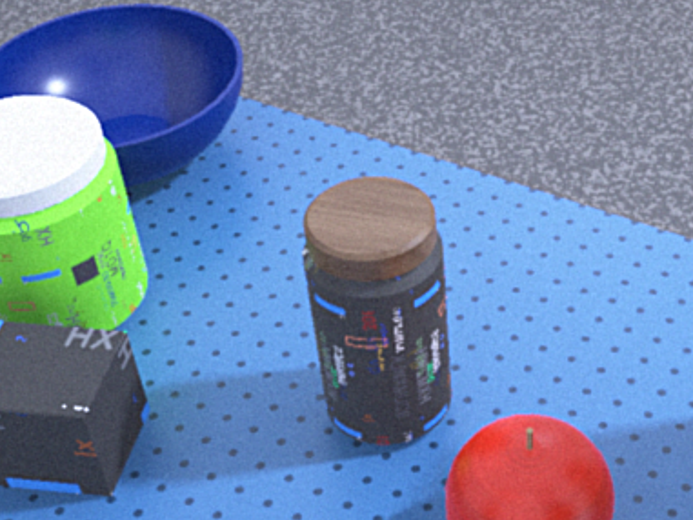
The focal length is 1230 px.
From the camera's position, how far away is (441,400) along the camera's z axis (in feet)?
1.850

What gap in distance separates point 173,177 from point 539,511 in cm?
36.2

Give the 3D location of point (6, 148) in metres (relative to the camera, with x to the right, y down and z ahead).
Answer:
(-0.160, -0.053, 0.601)

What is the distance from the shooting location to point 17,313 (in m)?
0.618

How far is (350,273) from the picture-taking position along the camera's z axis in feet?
1.643

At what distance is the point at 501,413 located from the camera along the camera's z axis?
579mm

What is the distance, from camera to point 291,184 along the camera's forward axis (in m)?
0.730

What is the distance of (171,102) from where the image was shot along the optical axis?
2.610 ft

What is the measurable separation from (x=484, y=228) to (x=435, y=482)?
181mm

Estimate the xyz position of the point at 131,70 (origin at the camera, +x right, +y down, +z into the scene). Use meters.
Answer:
(-0.136, -0.121, 0.806)

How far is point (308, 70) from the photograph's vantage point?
2.385 meters

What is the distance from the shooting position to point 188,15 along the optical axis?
2.572 ft
